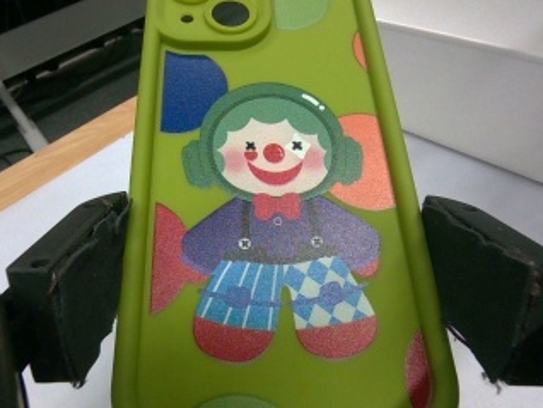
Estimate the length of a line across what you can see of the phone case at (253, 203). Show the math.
Physical size ≈ 6.5 cm
Endpoints: (134, 203), (417, 203)
Size in the image = 417 - 134 = 283 px
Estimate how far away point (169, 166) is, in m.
0.089
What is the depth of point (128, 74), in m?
1.841
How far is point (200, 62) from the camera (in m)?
0.101
